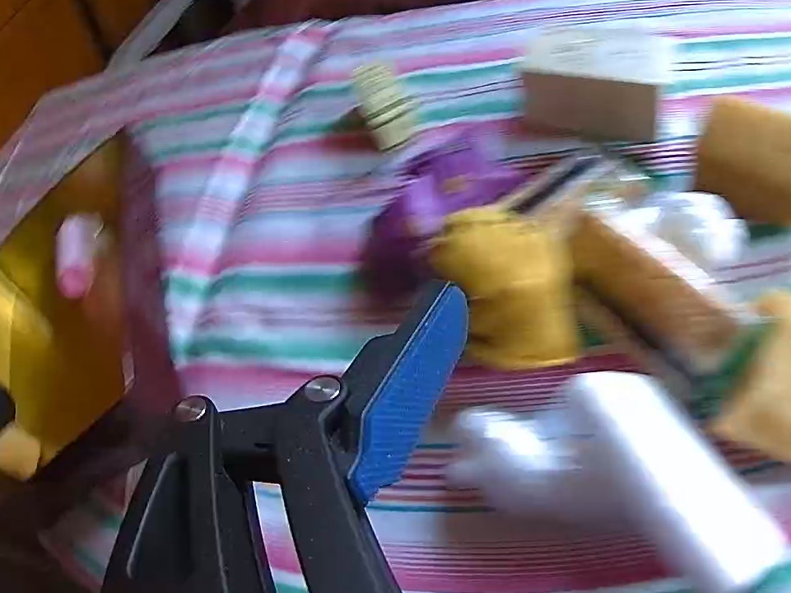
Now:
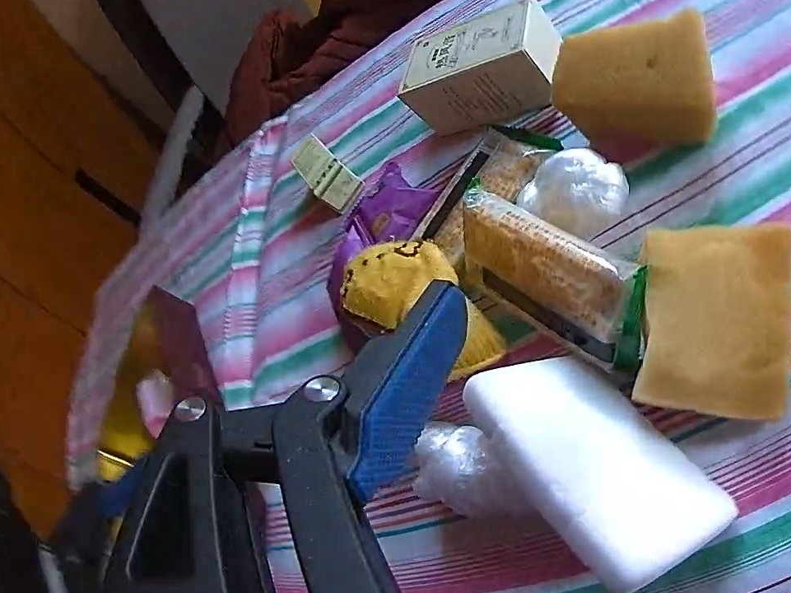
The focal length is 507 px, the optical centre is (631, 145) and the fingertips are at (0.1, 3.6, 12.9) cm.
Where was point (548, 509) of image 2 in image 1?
[645, 513]
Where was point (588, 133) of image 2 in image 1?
[702, 184]
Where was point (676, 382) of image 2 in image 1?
[771, 422]
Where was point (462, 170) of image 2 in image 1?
[561, 167]
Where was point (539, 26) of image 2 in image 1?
[673, 69]
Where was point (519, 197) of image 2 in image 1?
[637, 218]
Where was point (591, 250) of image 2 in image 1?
[713, 291]
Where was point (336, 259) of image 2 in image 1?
[395, 200]
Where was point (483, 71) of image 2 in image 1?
[611, 86]
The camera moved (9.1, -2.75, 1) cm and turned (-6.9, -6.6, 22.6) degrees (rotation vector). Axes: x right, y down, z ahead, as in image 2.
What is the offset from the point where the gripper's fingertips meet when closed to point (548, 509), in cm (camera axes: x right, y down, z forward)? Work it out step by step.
Match in image 1: (645, 513)
Lens distortion: too large to triangulate
Depth ≈ 12.9 cm
Right of the camera ≈ -2.6 cm
Down from the camera ≈ 11.6 cm
From the fingertips = (right, down, depth) - fingertips = (-2.6, 11.6, 12.9) - (0.1, 3.6, 12.9) = (-2.7, 8.0, 0.0) cm
If I closed now, would that point be between the fingertips? no
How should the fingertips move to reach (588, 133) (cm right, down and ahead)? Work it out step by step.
Match in image 1: (702, 184)
Lens distortion: small
Corrected for the turn = (702, 184) rotated by (6.9, 6.6, -22.6) degrees = (759, 82)
Shift in x = 759 - 588 = 171 px
Pixels from centre = 759 - 631 = 128 px
Depth = (focal length · move right - pixels from centre · move ahead) / shift = (507 · 9.1 - 128 · 1) / 171 = (4613.7 - 128) / 171 = 4485.7 / 171 = 26.2 cm
Right of the camera = (x - centre x) · depth / focal length = (588 - 631) · 26.2 / 507 = -2.2 cm
Down from the camera = (y - centre y) · depth / focal length = (133 - 145) · 26.2 / 507 = -0.6 cm
From the fingertips = (right, down, depth) - fingertips = (-2.2, -0.6, 26.2) - (0.1, 3.6, 12.9) = (-2.3, -4.2, 13.3) cm
If I closed now, would that point be between the fingertips? no
